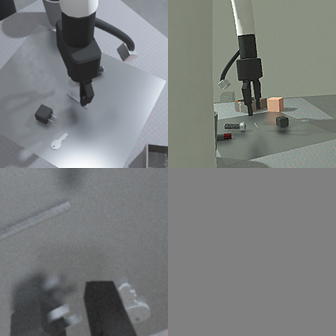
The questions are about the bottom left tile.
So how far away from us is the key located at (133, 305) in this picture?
The depth of the key located at (133, 305) is 20.2 cm.
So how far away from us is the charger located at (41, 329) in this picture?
The depth of the charger located at (41, 329) is 17.1 cm.
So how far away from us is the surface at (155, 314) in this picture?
The depth of the surface at (155, 314) is 21.7 cm.
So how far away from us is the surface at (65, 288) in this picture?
The depth of the surface at (65, 288) is 18.6 cm.
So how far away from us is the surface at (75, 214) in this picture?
The depth of the surface at (75, 214) is 14.8 cm.
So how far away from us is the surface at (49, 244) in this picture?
The depth of the surface at (49, 244) is 15.9 cm.
